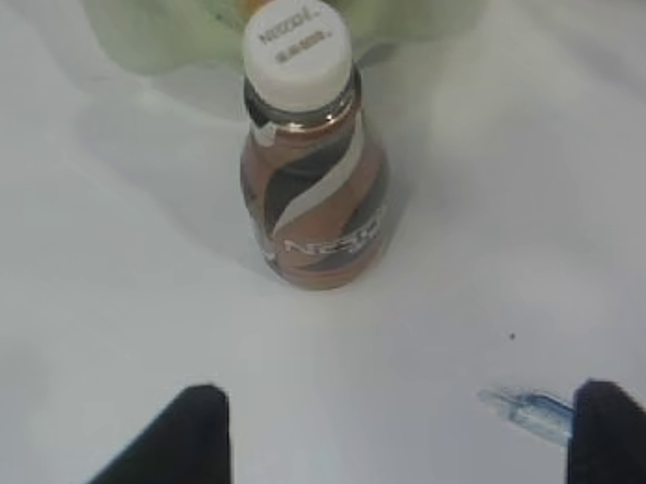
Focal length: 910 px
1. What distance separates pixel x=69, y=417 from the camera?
approximately 395 millimeters
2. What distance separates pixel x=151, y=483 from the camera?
approximately 94 millimeters
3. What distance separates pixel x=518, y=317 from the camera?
approximately 399 millimeters
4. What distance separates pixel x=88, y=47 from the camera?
approximately 455 millimeters
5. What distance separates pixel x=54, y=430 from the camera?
approximately 393 millimeters
